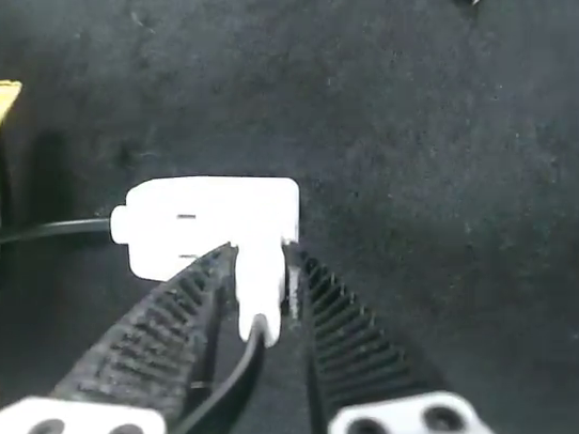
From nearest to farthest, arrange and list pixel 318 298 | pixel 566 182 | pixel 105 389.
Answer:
pixel 105 389, pixel 318 298, pixel 566 182

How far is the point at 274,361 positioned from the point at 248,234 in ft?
0.17

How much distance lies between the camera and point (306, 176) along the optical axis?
0.495 ft

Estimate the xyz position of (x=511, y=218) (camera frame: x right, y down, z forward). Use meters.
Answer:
(0.067, 0.000, 0.148)

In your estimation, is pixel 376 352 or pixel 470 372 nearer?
pixel 376 352

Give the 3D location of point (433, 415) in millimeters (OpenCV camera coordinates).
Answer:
(23, 32, 81)

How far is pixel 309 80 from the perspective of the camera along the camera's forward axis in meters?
0.14

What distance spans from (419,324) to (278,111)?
81mm

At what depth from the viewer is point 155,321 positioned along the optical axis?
100 mm

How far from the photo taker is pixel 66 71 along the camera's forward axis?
0.496 feet

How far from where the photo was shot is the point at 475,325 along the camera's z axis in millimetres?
156

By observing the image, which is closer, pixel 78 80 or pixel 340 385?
pixel 340 385

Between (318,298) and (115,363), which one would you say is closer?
(115,363)

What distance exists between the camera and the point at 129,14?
14.6 cm

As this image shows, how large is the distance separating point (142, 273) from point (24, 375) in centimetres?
6.9

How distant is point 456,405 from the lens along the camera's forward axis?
0.264ft

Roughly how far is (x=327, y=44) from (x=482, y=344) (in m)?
0.10

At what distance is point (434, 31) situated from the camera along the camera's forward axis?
0.456 feet

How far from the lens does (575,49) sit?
0.14 metres

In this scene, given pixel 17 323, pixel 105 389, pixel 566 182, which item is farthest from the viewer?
pixel 17 323

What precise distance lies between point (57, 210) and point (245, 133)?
0.224ft

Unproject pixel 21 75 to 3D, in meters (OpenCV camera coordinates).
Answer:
(-0.085, -0.045, 0.153)

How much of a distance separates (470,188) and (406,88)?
0.04m
